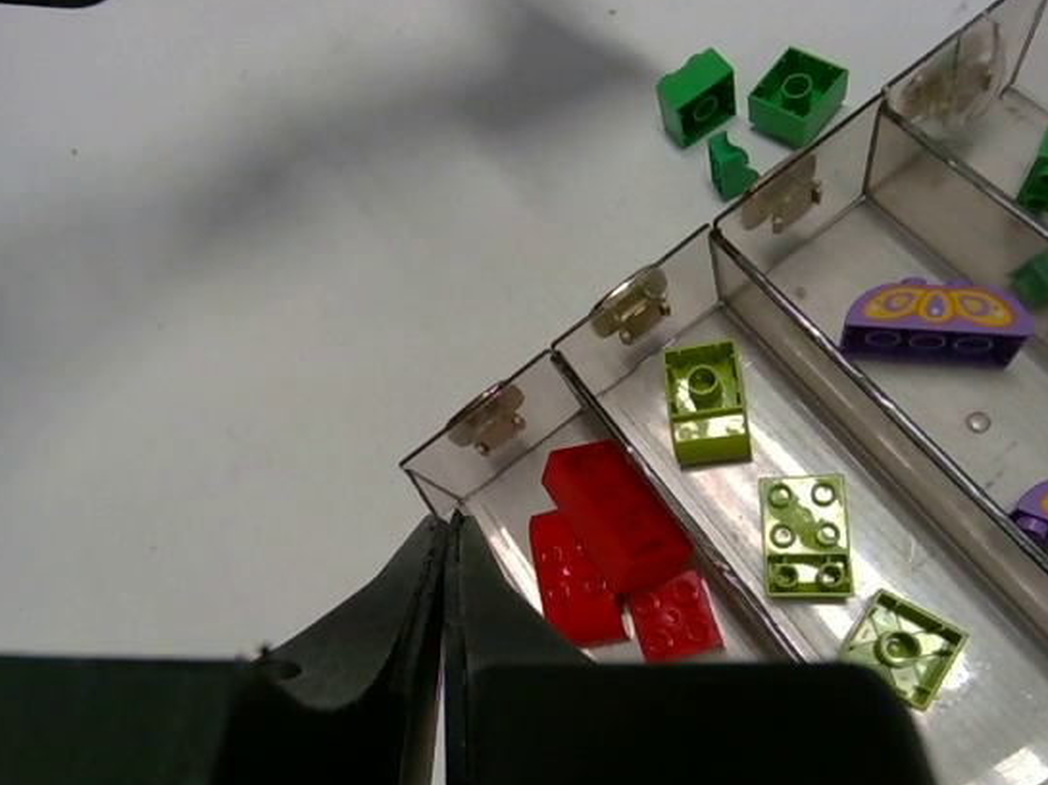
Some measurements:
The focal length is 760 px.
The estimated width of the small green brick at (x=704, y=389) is 3.2 cm.
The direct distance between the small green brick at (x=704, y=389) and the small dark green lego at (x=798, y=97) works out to 14.5 cm.
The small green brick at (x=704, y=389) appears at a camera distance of 33.6 cm.
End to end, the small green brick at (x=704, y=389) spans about 5.1 cm.
